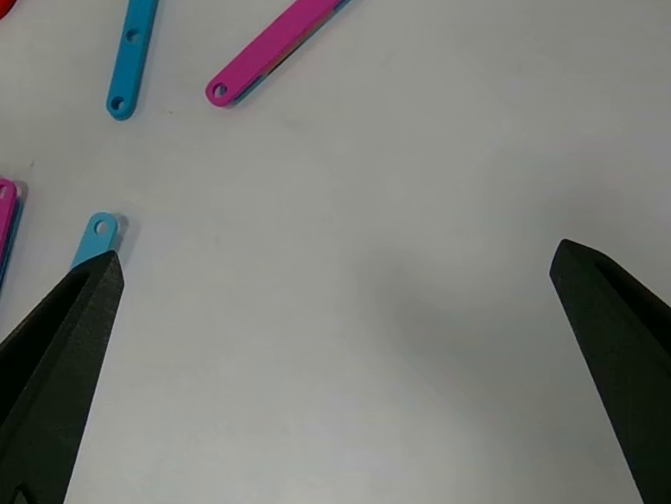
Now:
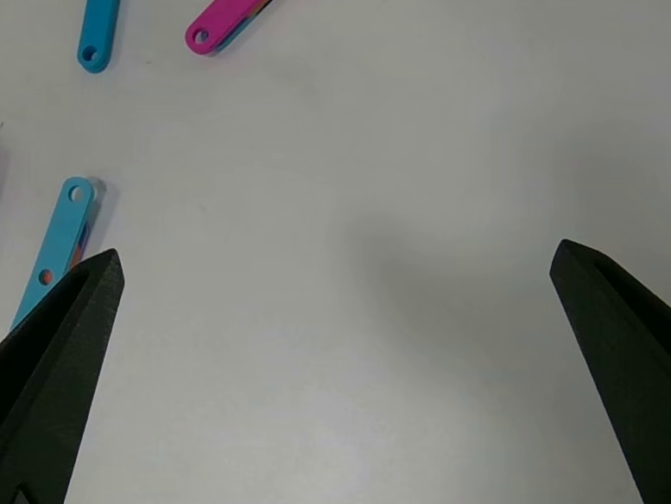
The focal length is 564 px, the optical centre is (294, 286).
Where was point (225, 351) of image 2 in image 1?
[235, 374]
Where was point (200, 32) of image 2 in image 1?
[219, 87]
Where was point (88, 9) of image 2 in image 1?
[117, 65]
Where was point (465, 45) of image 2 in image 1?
[455, 104]
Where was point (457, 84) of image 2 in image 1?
[447, 138]
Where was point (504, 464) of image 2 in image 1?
[491, 480]
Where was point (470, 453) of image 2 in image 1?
[460, 470]
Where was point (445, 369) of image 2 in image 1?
[437, 392]
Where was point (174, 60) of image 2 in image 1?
[194, 111]
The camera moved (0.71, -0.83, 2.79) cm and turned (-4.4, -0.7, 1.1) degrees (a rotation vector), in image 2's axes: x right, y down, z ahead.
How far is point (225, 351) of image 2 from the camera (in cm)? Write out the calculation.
Match in image 1: (235, 374)
Lens distortion: small
With the camera's turn undone = (235, 374) rotated by (4.4, 0.7, -1.1) degrees = (244, 331)
Disparity in y = 331 − 351 = -20 px
Pixels from centre = 331 − 286 = 45 px
Depth = (focal length × move down − pixels from centre × move ahead) ÷ disparity = (564 × (-0.83) − 45 × 2.79) ÷ (-20) = (-468.12 − 125.55) ÷ (-20) = -593.67 ÷ (-20) = 29.7 cm
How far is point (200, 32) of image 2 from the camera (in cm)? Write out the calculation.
Match in image 1: (219, 87)
Lens distortion: small
With the camera's turn undone = (219, 87) rotated by (4.4, 0.7, -1.1) degrees = (219, 39)
Disparity in x = 219 − 200 = 19 px
Pixels from centre = 219 − 294 = -75 px
Depth = (focal length × move right − pixels from centre × move ahead) ÷ disparity = (564 × 0.71 − (-75) × 2.79) ÷ 19 = (400.44 − (-209.25)) ÷ 19 = 609.69 ÷ 19 = 32.1 cm
